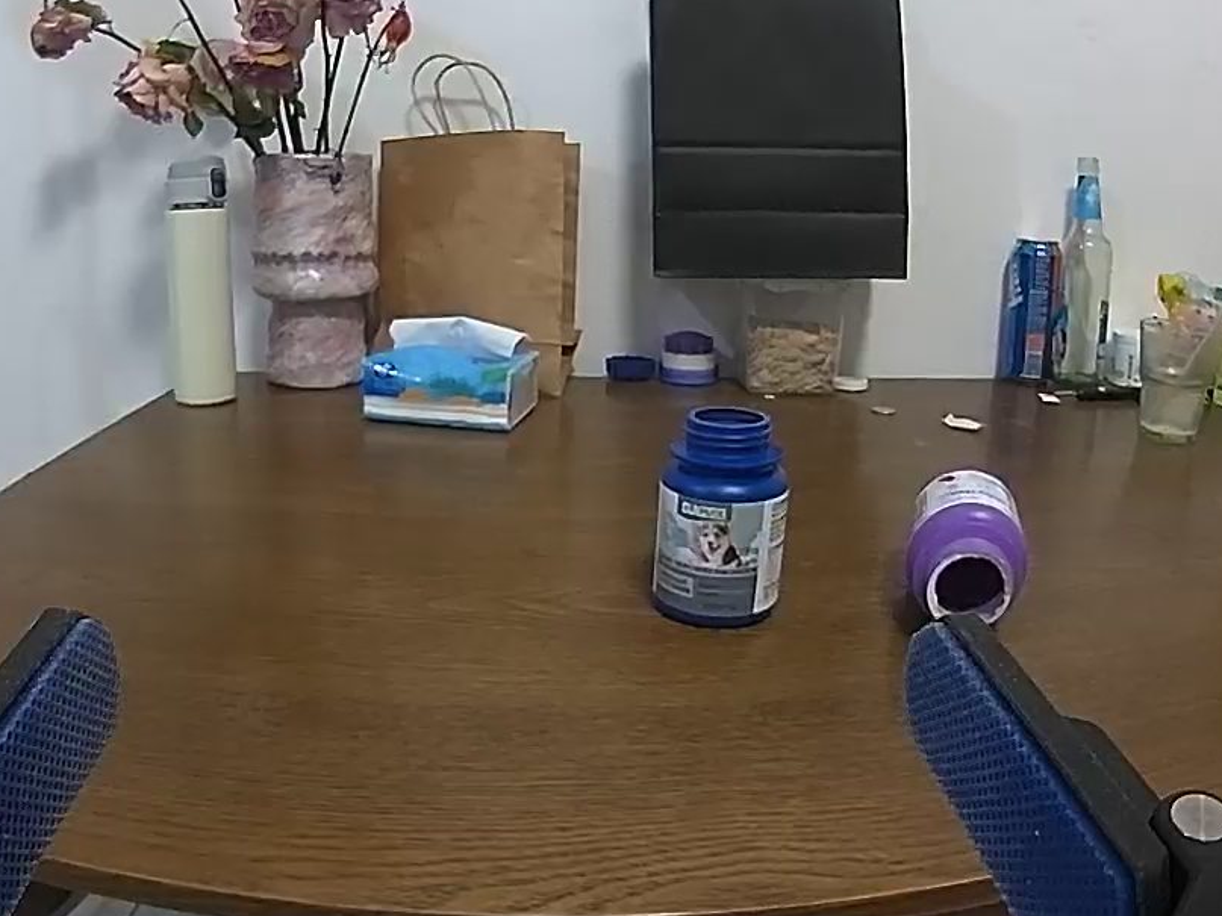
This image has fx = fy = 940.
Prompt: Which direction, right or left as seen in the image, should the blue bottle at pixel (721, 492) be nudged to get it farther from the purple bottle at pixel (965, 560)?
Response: Left.

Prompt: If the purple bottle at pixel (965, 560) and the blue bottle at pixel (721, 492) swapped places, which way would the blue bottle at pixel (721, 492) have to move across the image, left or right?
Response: Right.

